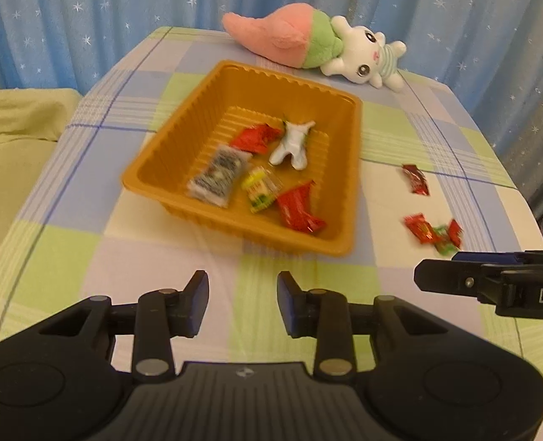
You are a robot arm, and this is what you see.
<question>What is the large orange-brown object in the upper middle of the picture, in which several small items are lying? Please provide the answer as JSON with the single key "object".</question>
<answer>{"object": "open rectangular box"}</answer>
<question>Along the viewing direction, how far away is the spot at (127,137)? No need to be exact.</question>
<answer>38 cm</answer>
<question>The checked table located at (55,238) — depth? No need to be exact.</question>
<answer>28 cm</answer>
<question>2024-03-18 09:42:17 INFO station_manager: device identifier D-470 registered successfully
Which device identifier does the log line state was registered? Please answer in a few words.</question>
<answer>Device identifier D-470</answer>
<question>Is it the case that the spot at (150,241) lies farther from the camera than the spot at (264,9)?</question>
<answer>no</answer>
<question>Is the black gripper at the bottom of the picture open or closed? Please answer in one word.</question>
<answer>Open</answer>
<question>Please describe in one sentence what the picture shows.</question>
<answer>The picture shows a pastel checked tabletop with an orange-brown container of small colourful items, a few more small items to its right, soft toys behind it, and black gripper parts in the foreground and at the right edge.</answer>
